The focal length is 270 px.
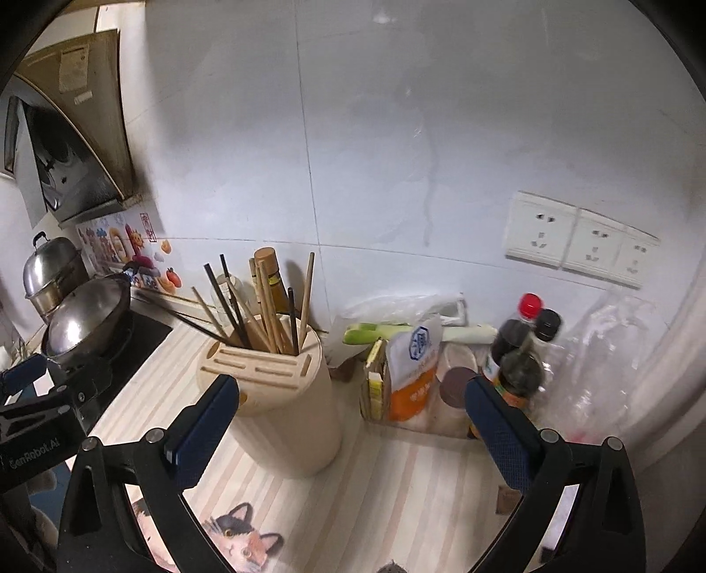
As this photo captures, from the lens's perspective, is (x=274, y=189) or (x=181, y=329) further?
(x=181, y=329)

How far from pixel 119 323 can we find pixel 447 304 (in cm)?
66.8

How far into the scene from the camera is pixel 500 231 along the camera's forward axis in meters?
0.271

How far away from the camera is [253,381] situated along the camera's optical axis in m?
0.240

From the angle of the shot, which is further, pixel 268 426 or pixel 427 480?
pixel 427 480

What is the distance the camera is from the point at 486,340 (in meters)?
0.358

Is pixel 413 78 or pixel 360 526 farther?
pixel 360 526

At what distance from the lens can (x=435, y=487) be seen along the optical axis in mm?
300

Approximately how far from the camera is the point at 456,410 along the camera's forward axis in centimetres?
30.3

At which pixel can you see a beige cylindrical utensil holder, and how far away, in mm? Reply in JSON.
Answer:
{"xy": [287, 414], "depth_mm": 227}

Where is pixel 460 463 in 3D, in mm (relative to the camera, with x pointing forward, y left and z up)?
(323, -161, -244)

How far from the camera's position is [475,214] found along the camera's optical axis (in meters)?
0.271

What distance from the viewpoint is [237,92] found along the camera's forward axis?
0.255 meters

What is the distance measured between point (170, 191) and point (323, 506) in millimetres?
583

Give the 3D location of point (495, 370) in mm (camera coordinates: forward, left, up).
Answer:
(320, -194, -98)

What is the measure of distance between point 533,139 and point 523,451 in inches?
11.11

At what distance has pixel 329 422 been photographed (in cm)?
29.3

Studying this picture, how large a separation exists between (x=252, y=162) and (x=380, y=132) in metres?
0.180

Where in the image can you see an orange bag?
(415, 375)
